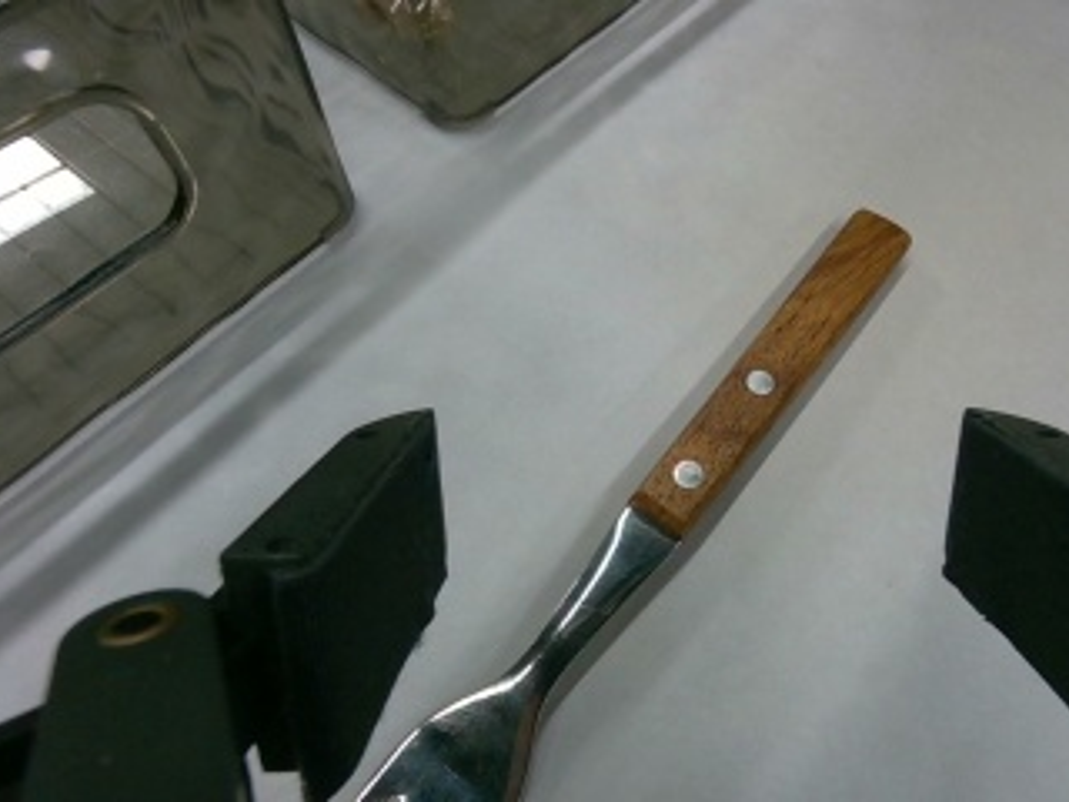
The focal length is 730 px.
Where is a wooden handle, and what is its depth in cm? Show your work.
Pixel: (806, 325)
Endpoints: (745, 350), (798, 392)
Size in pixels = √((798 − 745)² + (392 − 350)²) = 68 px
Real size ≈ 1.4 cm
Depth = focal length × real size / size in pixels = 730 × 1.4 / 68 = 15.0 cm
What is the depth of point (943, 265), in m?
0.186
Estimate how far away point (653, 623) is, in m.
0.141
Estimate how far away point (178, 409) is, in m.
0.152
